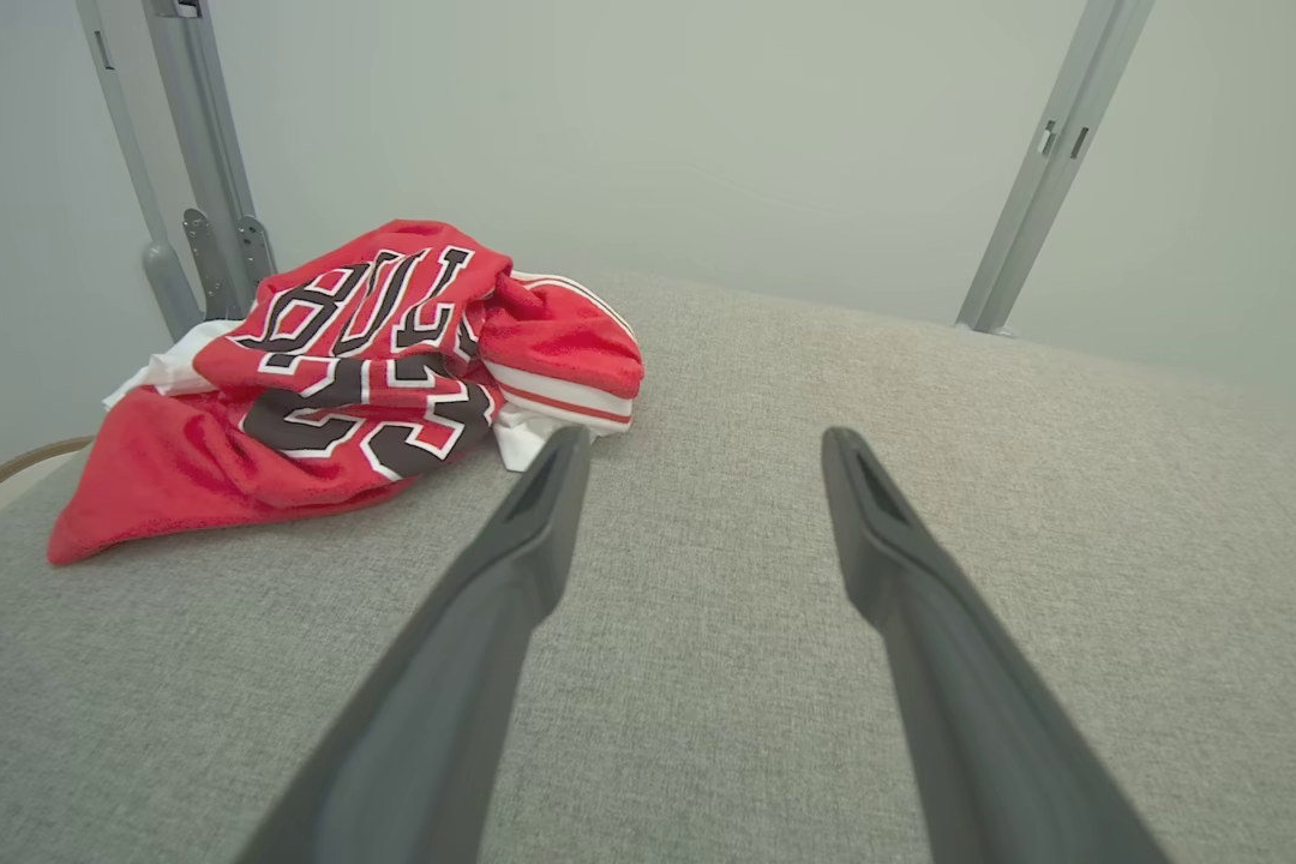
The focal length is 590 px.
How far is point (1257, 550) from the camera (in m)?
0.26
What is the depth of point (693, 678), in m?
0.18
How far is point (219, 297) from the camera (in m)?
0.67
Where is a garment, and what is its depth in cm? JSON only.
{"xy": [364, 372], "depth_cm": 20.7}
